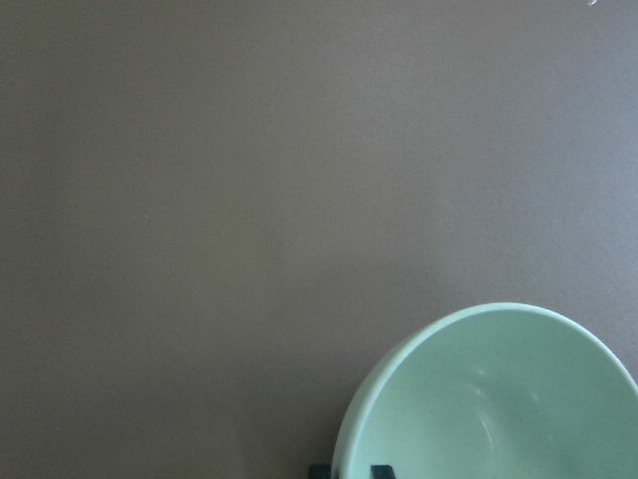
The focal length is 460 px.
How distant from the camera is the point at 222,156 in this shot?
0.772 feet

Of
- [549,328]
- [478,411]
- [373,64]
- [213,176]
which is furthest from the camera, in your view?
[373,64]

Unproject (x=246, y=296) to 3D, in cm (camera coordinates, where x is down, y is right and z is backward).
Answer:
(2.6, -3.5, -22.0)

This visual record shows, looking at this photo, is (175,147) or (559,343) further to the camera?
(175,147)

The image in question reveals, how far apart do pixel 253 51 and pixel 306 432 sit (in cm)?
19.8

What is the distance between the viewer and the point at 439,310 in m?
0.24

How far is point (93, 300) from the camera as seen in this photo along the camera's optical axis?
20.7 centimetres

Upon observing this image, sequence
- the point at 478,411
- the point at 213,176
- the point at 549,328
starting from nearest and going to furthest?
the point at 549,328, the point at 478,411, the point at 213,176

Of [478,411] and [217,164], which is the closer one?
[478,411]

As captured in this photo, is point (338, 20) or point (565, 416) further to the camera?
point (338, 20)

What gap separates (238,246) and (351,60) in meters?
0.13

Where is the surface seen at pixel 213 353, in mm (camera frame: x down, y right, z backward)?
(51, -48, -211)

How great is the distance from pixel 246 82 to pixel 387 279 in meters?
0.13

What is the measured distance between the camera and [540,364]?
192mm

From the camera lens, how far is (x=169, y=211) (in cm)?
22.3

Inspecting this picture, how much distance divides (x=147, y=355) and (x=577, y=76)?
299mm

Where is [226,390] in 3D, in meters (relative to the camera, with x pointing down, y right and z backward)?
(0.067, -0.042, -0.208)

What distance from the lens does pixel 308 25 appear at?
0.27m

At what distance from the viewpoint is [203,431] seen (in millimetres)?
202

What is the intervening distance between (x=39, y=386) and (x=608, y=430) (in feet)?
0.77

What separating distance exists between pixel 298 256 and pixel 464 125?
126mm

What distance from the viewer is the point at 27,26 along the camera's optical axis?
23.5cm

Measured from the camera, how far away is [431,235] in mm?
247
